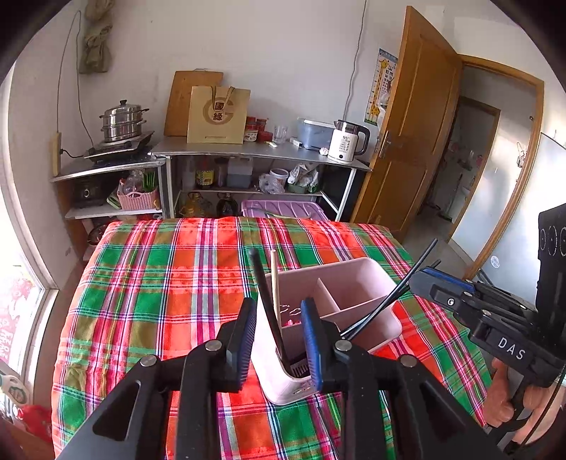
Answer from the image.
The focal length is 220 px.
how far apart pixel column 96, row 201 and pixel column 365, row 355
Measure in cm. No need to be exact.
138 centimeters

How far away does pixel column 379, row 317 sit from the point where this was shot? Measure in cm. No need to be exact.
24 centimeters

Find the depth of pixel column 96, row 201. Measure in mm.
880 millimeters

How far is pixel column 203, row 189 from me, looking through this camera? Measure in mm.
1300 millimeters

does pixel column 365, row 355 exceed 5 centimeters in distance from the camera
yes

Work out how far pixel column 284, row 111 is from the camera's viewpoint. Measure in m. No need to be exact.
1.25 meters

